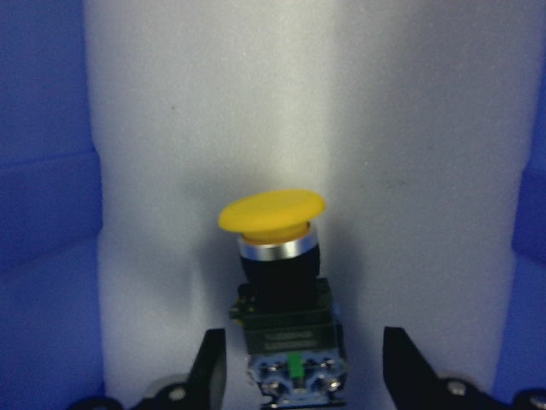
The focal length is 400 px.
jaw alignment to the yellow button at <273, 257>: 1 cm to the left; 4 cm up
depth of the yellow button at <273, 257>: 13 cm
